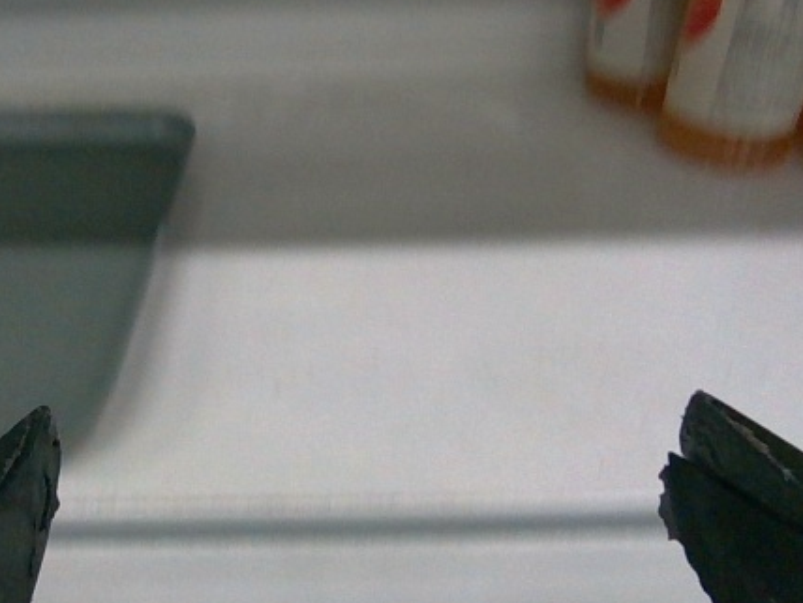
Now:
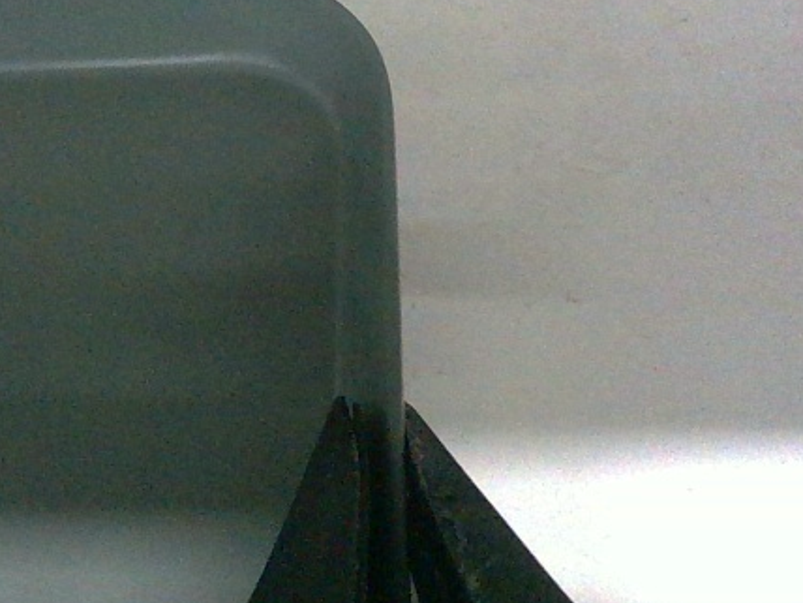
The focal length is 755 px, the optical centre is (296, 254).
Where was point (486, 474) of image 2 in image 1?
[219, 263]
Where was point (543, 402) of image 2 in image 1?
[254, 246]
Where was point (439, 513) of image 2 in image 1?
on the gripper
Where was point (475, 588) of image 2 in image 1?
on the gripper
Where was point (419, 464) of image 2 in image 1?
on the gripper
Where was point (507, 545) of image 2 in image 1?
on the gripper
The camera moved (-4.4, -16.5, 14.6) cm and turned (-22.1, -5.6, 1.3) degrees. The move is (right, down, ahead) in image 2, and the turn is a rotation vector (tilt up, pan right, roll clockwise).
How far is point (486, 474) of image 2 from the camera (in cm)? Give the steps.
Same point in image 1: (219, 263)
Lens distortion: small
Without the rotation = (219, 263) rotated by (22.1, 5.6, -1.3) degrees = (288, -40)
Parallax in y = -40 - 474 = -514 px
Pixels from centre = -40 - 254 = -294 px
Depth = (focal length × move down - pixels from centre × move ahead) / parallax = (755 × (-16.5) - (-294) × 14.6) / (-514) = (-12457.5 - (-4292.4)) / (-514) = -8165.1 / (-514) = 15.9 cm
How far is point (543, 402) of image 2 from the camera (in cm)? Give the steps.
Same point in image 1: (254, 246)
Lens distortion: small
Without the rotation = (254, 246) rotated by (22.1, 5.6, -1.3) degrees = (325, -62)
Parallax in y = -62 - 402 = -464 px
Pixels from centre = -62 - 254 = -316 px
Depth = (focal length × move down - pixels from centre × move ahead) / parallax = (755 × (-16.5) - (-316) × 14.6) / (-464) = (-12457.5 - (-4613.6)) / (-464) = -7843.9 / (-464) = 16.9 cm
